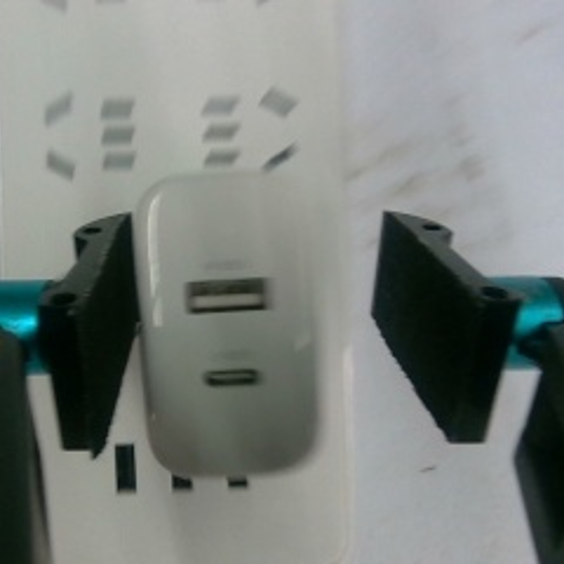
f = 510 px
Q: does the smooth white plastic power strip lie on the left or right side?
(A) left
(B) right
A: A
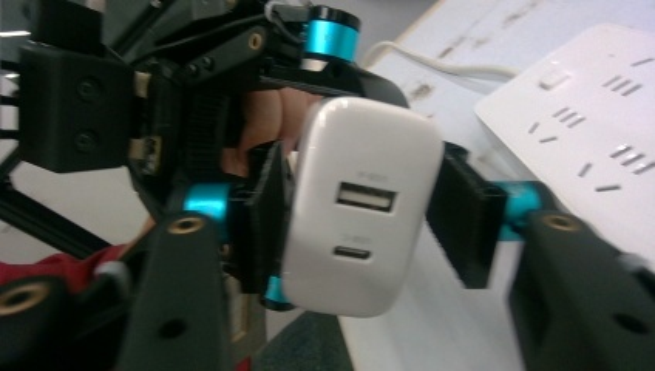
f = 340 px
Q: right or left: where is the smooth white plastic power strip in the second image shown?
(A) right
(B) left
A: A
